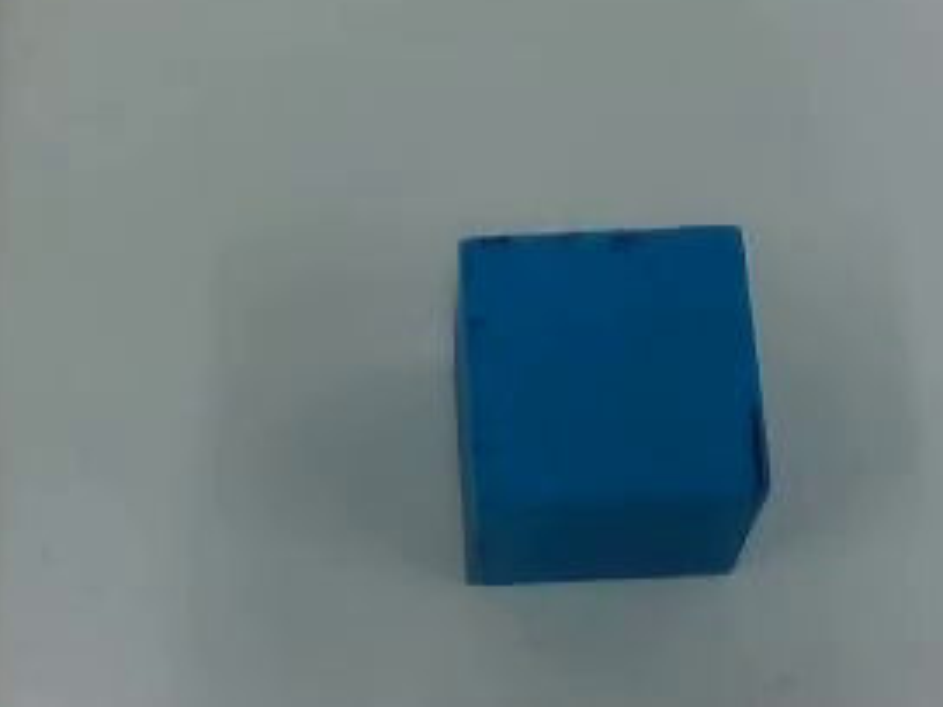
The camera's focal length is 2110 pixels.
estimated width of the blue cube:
5.0 cm
